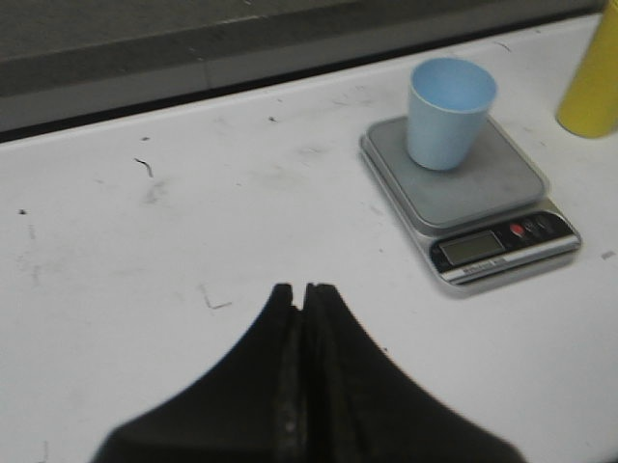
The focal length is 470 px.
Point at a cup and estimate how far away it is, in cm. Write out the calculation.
Position in the image: (454, 92)
Endpoints: (447, 169), (455, 58)
Apparent span = sqrt((455 - 447)^2 + (169 - 58)^2) = 111 px
True span ≈ 10.1 cm
Depth = focal length * true span / apparent span = 470 * 10.1 / 111 = 42.8 cm
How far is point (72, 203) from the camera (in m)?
0.484
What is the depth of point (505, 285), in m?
0.428
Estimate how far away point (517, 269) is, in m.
0.417
